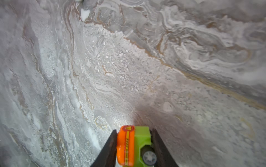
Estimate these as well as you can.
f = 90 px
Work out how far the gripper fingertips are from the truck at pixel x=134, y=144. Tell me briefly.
The truck at pixel x=134, y=144 is located 0.015 metres from the end effector's fingertips.
